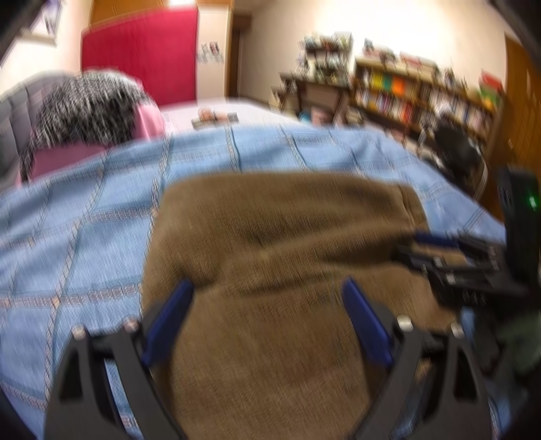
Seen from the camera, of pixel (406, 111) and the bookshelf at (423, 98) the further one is pixel (406, 111).
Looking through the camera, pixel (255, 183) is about 17 centimeters away.
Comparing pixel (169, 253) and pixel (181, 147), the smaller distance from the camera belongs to pixel (169, 253).
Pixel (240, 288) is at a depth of 11 centimeters.
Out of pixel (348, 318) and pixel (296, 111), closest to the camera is pixel (348, 318).
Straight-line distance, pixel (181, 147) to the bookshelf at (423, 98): 214 centimeters.
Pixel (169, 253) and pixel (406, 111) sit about 231 centimeters from each other.
